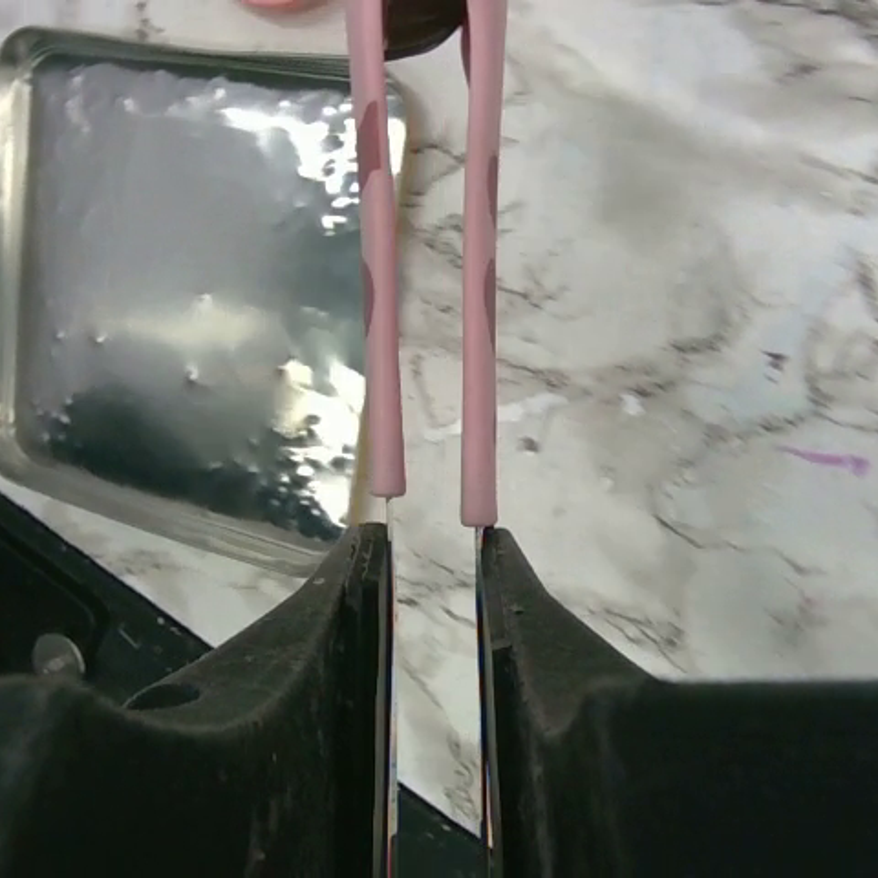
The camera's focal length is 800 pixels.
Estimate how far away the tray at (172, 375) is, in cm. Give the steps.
True size ≈ 18.9 cm
Opposite edges: (168, 534), (185, 50)
Size in the image = sqrt((185 - 168)^2 + (534 - 50)^2) = 484 px
Depth = focal length * true size / size in the image = 800 * 18.9 / 484 = 31.2 cm
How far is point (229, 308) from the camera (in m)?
0.303
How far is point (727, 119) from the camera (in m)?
0.238
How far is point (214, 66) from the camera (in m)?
0.290
